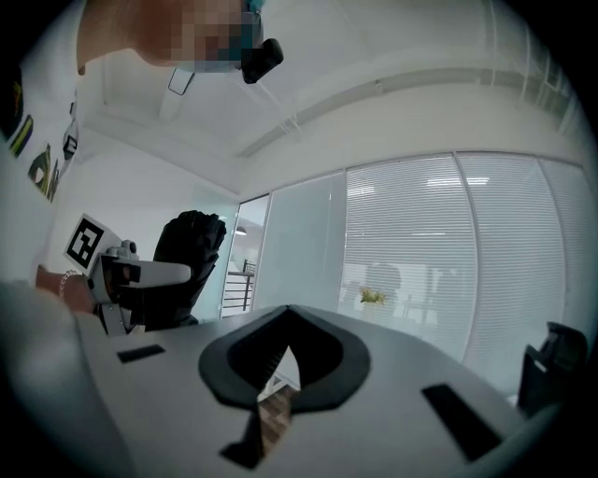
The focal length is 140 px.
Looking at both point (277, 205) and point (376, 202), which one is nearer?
point (376, 202)

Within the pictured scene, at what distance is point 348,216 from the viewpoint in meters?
1.26

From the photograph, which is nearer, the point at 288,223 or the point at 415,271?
the point at 415,271

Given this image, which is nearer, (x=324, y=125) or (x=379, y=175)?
(x=379, y=175)

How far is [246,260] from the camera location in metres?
2.29

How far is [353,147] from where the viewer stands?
4.458 ft

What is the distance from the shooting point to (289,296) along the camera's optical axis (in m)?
1.41

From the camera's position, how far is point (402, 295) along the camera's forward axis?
85.8cm

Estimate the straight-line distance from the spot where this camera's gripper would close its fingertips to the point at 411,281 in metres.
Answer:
1.13

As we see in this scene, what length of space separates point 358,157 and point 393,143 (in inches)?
15.56

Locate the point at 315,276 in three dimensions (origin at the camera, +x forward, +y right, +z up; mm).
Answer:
(1302, 145, -375)

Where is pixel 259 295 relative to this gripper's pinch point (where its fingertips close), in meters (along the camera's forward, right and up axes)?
(1.543, -0.500, -0.673)

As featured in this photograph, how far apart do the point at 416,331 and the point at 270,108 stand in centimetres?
290.3

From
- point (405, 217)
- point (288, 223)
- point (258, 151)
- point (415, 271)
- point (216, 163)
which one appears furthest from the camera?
point (258, 151)

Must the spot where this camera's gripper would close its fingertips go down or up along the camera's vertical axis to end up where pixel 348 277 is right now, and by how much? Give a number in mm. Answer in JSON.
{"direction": "down", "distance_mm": 288}

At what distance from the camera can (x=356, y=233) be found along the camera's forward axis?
3.880 feet

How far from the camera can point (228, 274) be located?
7.579 ft

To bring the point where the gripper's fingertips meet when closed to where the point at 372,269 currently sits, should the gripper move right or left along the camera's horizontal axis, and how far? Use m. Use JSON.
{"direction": "right", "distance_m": 0.581}

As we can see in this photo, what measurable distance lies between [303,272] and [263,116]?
2256 mm

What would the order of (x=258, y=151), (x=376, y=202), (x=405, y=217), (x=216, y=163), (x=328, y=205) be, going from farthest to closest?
(x=258, y=151) > (x=216, y=163) > (x=328, y=205) > (x=376, y=202) > (x=405, y=217)

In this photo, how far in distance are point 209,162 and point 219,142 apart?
17.01 inches

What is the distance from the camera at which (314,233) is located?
56.09 inches

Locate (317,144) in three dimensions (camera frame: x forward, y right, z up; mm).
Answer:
(1684, 230, 1248)

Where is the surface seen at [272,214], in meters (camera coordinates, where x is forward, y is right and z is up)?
(1.869, -0.373, 0.312)

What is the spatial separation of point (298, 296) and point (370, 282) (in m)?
0.70

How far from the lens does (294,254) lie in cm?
150.2

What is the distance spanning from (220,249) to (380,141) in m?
2.73
